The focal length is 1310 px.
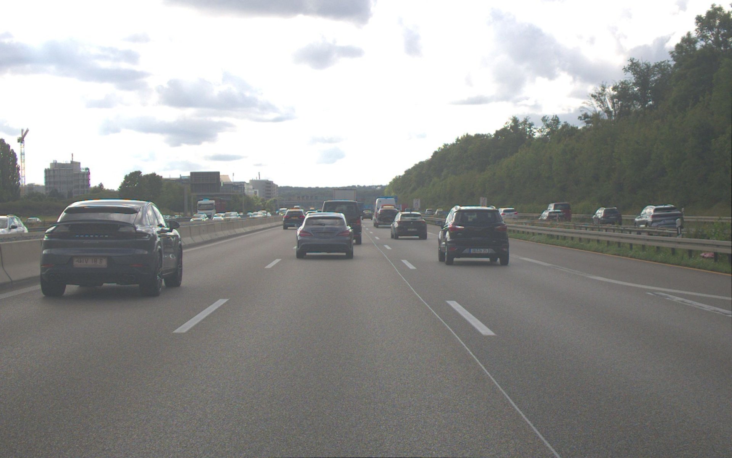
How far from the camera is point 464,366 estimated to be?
12453 millimetres

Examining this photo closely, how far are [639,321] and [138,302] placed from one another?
776 cm

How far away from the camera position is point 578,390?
11015 mm

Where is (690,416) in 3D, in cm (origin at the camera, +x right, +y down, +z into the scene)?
(240, 140, 958)

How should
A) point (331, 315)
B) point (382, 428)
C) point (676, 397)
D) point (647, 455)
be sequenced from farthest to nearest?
point (331, 315)
point (676, 397)
point (382, 428)
point (647, 455)

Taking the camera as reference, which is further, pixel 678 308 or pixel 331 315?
pixel 678 308

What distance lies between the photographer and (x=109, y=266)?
19.9 m

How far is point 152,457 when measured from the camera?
793cm

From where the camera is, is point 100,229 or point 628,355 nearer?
point 628,355

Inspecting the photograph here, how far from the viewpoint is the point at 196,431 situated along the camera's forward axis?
885 cm

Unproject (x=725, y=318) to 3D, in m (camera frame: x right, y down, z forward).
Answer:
(4.98, 1.29, 17.96)

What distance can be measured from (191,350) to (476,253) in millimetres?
22482

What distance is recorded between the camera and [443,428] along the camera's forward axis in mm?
9110

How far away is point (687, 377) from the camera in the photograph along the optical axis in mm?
11791

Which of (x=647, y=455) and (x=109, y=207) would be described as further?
(x=109, y=207)

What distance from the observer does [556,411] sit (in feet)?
32.2

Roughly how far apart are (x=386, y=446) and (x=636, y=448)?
62.6 inches

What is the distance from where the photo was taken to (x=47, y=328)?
16355mm

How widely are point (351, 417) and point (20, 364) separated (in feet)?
14.3

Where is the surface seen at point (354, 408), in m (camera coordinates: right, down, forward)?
(-0.07, 1.37, 9.82)

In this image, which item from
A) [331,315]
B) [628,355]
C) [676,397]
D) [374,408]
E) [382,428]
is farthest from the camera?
[331,315]

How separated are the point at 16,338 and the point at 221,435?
6.95 m

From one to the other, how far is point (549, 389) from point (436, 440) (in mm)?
2703
